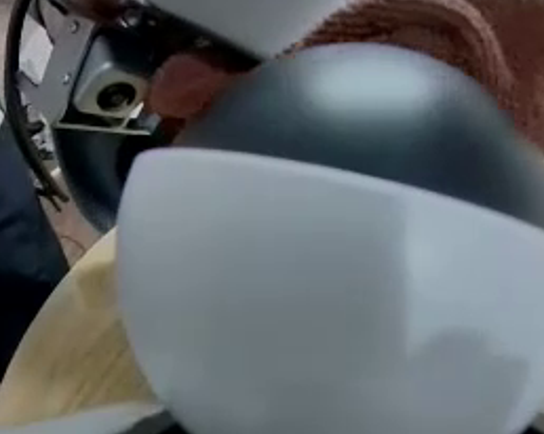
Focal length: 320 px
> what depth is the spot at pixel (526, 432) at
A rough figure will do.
4 centimeters
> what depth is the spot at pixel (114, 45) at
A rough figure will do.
13 centimeters
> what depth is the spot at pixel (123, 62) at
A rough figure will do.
13 centimeters
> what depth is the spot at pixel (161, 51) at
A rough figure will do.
13 centimeters
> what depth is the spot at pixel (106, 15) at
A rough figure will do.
12 centimeters
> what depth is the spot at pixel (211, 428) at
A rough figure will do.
6 centimeters
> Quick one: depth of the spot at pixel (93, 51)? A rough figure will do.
13 centimeters
